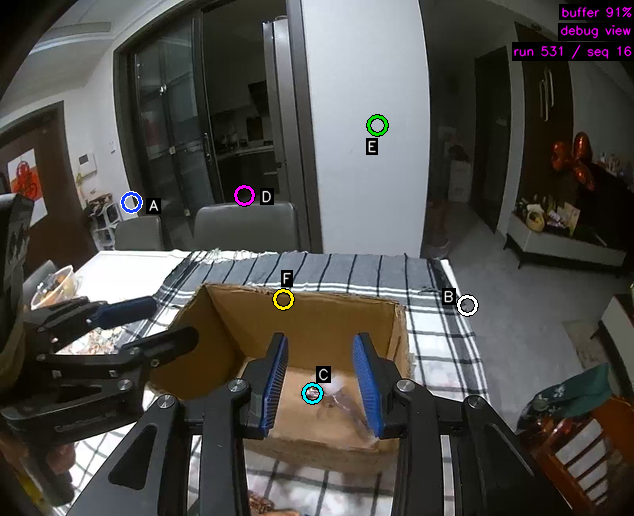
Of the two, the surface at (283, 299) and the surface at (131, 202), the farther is the surface at (131, 202).
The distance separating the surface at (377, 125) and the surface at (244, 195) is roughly 277.9 cm.
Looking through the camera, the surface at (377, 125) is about 101.8 cm away.
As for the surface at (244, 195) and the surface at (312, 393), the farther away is the surface at (244, 195).
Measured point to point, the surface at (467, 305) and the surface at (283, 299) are 152.0 cm apart.
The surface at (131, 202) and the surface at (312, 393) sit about 215.5 cm from each other.
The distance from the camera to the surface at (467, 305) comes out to 138.9 cm.
